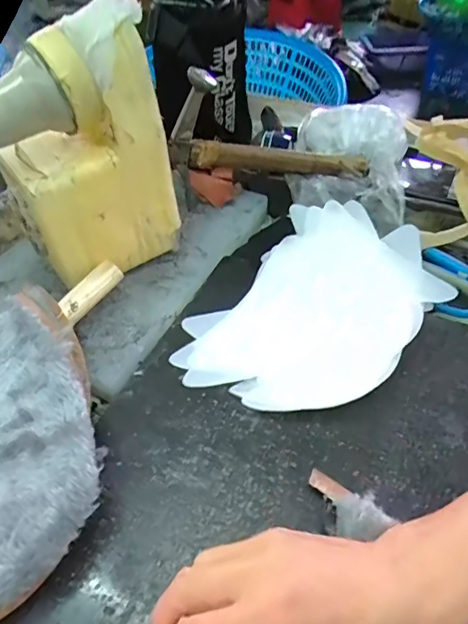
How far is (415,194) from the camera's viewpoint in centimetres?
50.6

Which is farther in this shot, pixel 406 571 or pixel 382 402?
pixel 382 402

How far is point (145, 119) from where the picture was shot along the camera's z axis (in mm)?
387

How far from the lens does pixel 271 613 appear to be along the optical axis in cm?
20.5

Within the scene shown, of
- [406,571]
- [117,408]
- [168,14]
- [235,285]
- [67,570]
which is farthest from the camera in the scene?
[168,14]

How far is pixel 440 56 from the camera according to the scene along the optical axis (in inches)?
83.38

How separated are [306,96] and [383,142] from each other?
2.289 feet

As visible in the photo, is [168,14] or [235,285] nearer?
[235,285]

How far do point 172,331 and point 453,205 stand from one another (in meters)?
0.31

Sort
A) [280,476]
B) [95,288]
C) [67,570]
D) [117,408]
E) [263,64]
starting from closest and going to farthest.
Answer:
[67,570] < [280,476] < [117,408] < [95,288] < [263,64]

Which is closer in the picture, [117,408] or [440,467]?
[440,467]

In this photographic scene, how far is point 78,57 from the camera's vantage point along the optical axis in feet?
1.17

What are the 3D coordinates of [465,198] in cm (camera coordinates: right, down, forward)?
(22.9, -11.2, 48.3)

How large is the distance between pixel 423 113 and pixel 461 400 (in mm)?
2189

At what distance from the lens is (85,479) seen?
293mm

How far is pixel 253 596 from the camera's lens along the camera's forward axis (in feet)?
0.70

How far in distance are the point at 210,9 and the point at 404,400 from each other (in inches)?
18.48

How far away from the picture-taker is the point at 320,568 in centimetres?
22.4

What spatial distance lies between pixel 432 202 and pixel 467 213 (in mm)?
36

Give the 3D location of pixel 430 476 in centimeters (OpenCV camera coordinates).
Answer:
(13.3, 11.2, 33.2)

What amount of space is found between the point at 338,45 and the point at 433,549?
2742mm

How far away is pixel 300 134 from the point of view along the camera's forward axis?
591 mm

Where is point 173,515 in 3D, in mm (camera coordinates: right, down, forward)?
(-39, 131, 316)
